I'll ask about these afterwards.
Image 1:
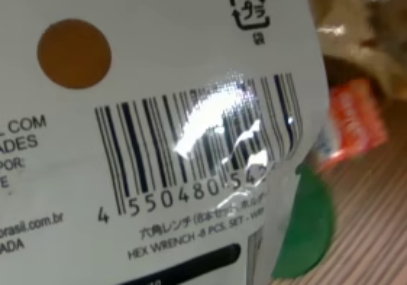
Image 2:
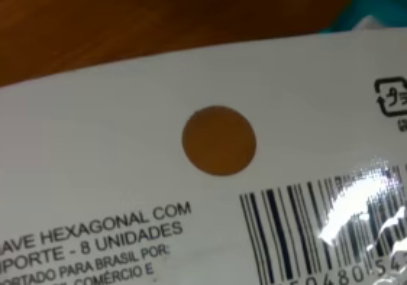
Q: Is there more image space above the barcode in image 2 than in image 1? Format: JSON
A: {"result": "yes"}
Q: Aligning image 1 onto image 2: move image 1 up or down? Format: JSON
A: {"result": "down"}
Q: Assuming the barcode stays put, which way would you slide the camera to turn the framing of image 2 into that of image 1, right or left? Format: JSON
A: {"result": "right"}
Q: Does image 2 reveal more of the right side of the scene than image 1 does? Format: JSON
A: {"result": "no"}
